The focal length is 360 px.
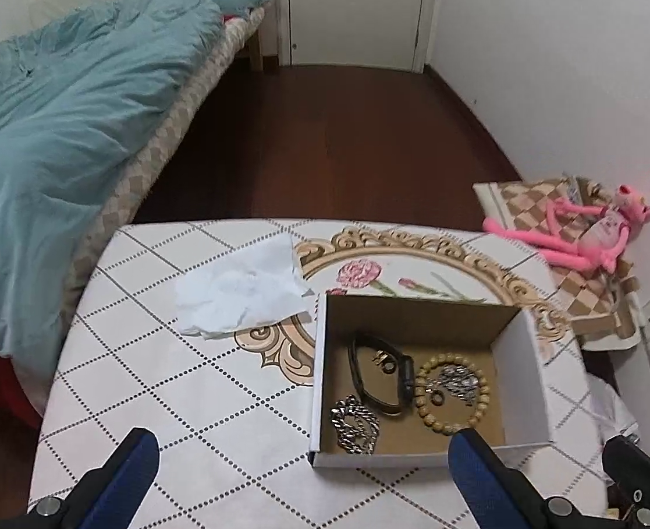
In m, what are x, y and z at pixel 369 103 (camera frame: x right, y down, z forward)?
(0.230, -0.825, 1.683)

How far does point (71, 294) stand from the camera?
1.166 ft

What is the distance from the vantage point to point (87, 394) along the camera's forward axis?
0.267 meters

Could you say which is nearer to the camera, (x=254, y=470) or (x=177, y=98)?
(x=254, y=470)

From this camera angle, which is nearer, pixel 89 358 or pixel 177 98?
pixel 89 358

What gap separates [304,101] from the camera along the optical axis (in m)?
1.658

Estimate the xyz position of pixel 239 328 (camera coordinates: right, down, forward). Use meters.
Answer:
(-0.079, 0.058, 0.320)

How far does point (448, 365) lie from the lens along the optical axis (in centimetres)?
30.8

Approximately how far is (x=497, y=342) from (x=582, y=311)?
52.6cm

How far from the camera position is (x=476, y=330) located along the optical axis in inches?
11.81

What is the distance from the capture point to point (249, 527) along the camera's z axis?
0.689ft

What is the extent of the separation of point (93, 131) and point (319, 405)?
1.485 ft

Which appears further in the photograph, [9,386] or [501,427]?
[9,386]

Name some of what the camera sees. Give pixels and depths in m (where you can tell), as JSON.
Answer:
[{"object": "crumpled tissue", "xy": [240, 293], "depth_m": 0.342}, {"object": "bed", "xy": [7, 164]}]

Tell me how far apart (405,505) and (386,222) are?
0.931 metres

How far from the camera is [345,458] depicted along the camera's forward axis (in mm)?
202

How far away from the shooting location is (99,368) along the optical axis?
28.6 cm

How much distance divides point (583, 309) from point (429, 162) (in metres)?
0.864
